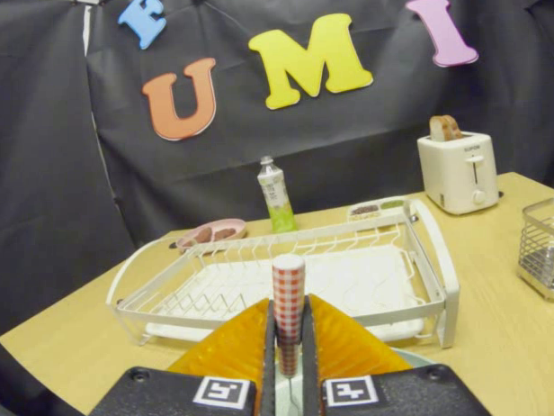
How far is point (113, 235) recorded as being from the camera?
39.30 inches

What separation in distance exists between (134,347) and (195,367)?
0.343m

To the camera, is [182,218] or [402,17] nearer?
[402,17]

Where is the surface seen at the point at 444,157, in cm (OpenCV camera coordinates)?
(33.6, -11.2, 50.4)

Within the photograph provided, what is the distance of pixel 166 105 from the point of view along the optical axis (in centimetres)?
88.9

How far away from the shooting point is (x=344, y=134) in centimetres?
78.5

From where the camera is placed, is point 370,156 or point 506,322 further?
point 370,156

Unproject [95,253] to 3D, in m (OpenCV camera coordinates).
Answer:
(-0.670, 0.205, 0.907)

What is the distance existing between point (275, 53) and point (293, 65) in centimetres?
7.4

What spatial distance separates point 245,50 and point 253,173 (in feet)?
1.477

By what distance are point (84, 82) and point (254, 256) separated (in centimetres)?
106.5

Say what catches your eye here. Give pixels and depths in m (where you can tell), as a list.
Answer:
- white toaster [460, 170]: 0.484 m
- bottle [275, 195]: 0.669 m
- pink dish [213, 232]
- white dish rack [437, 278]
- spoon [289, 304]: 0.119 m
- pale plate [418, 361]

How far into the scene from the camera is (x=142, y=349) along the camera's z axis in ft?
1.060

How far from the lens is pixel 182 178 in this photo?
37.77 inches

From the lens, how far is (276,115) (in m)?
0.816

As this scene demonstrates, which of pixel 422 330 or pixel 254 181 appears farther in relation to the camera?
pixel 254 181

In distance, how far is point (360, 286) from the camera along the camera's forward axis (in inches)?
14.73

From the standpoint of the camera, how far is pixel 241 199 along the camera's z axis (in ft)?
3.048
